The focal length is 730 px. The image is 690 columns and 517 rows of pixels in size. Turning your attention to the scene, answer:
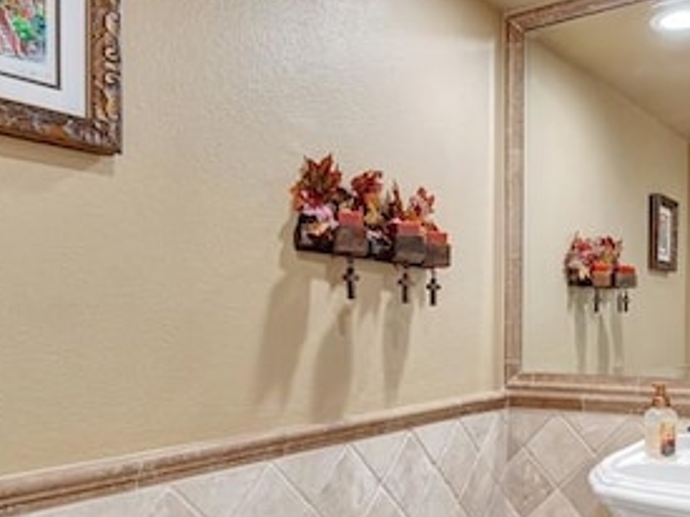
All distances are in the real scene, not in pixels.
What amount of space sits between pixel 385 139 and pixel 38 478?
3.49 feet

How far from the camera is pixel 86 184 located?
1255 mm

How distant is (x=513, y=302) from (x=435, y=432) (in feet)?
1.78

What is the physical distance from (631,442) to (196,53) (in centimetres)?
144

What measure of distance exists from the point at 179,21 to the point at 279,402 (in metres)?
0.73

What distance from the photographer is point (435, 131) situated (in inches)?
77.8

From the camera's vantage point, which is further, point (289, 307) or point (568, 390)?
point (568, 390)

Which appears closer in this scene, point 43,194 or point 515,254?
point 43,194

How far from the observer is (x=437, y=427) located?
1.86m

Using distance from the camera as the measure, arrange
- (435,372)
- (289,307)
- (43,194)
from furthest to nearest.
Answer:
(435,372) → (289,307) → (43,194)

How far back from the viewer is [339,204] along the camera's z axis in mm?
1612

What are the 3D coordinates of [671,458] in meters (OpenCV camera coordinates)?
(0.83, 0.51, 1.70)

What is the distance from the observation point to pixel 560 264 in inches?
87.5

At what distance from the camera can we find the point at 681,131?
83.6 inches

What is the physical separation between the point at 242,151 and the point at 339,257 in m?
0.31

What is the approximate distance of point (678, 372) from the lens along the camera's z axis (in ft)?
6.36

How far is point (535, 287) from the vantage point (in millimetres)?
2201

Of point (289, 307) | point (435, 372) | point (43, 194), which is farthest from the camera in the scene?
point (435, 372)

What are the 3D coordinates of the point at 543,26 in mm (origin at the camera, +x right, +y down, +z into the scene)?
(621, -707, 2248)

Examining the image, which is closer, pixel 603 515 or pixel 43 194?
pixel 43 194

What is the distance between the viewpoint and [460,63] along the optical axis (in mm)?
2095

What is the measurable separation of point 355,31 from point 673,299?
3.90ft

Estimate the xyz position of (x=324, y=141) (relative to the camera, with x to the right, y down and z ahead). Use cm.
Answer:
(-3, -25, 165)
